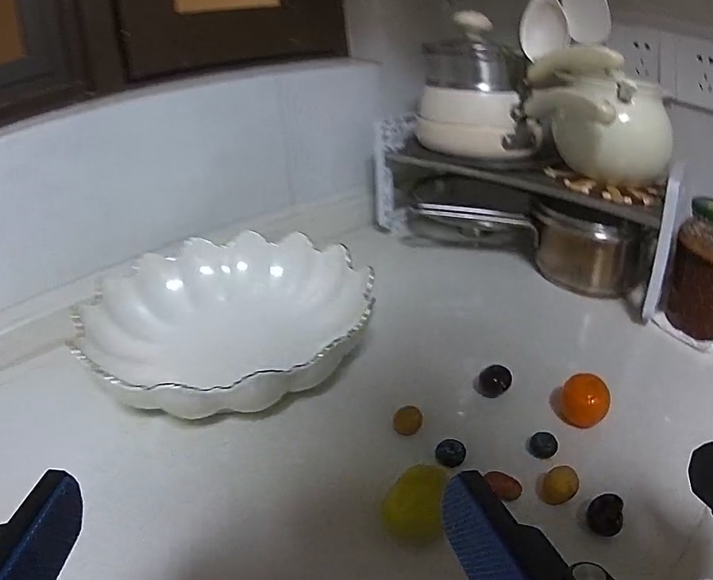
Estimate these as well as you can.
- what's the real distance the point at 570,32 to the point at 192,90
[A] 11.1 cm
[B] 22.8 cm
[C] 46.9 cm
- [C] 46.9 cm
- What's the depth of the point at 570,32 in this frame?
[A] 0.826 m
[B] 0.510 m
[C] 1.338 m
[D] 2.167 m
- [B] 0.510 m
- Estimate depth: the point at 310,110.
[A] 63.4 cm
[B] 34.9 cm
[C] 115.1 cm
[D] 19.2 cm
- [A] 63.4 cm
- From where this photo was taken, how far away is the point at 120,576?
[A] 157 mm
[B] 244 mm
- [B] 244 mm
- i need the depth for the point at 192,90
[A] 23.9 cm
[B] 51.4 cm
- [B] 51.4 cm
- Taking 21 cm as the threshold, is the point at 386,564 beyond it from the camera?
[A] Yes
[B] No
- [A] Yes
